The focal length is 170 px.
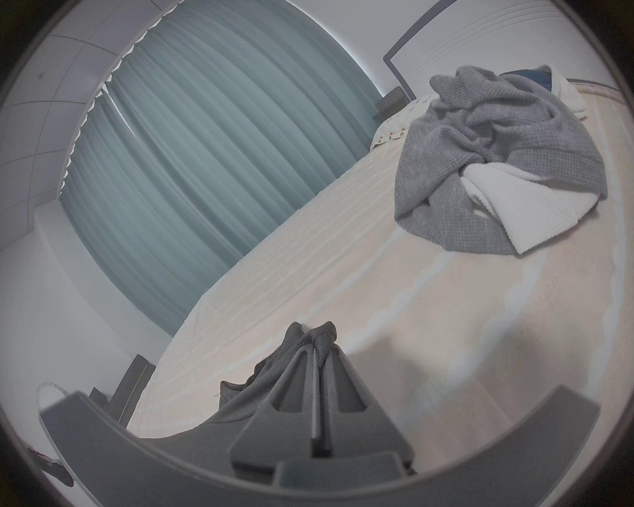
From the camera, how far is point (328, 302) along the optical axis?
20.8 centimetres

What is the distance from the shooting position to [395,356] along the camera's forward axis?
4.31 inches

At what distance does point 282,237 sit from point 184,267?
130.5 centimetres

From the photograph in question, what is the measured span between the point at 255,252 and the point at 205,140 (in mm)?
985

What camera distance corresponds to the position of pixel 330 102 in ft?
3.386

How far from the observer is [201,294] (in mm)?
1511

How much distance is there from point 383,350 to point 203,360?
39.8 centimetres

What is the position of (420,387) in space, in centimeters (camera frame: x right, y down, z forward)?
(6.5, 8.4, 8.2)

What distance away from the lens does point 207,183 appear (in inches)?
44.78

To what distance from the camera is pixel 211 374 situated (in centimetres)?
24.6

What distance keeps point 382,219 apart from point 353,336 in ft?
0.630

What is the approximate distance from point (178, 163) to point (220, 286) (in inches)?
41.44

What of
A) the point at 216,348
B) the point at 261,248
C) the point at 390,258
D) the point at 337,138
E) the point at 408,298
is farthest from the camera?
the point at 337,138

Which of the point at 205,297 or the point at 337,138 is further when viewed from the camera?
the point at 337,138

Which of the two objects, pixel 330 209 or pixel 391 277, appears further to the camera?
pixel 330 209

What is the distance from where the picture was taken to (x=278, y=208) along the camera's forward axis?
128.1 centimetres

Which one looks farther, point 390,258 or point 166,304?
point 166,304

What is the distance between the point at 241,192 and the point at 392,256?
1287 mm

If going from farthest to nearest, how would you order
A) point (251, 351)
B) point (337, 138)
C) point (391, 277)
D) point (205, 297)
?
point (337, 138) > point (205, 297) > point (251, 351) > point (391, 277)

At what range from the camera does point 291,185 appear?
122.7cm

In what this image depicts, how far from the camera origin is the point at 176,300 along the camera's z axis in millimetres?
1504

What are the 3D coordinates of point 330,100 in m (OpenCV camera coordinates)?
(0.100, -1.127, 1.026)

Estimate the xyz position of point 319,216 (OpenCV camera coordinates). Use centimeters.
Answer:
(0.8, -12.0, 55.4)
